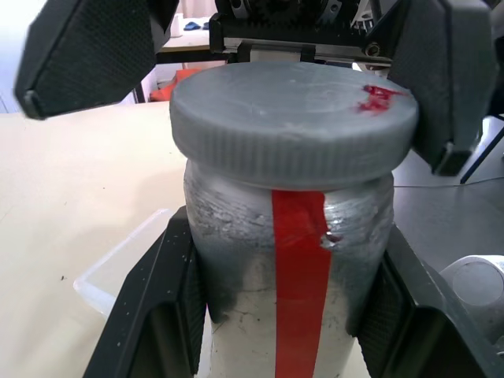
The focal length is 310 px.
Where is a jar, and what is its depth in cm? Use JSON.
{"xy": [290, 268], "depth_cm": 5.9}
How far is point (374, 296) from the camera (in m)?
0.070
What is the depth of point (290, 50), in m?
0.109
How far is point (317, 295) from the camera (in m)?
0.062
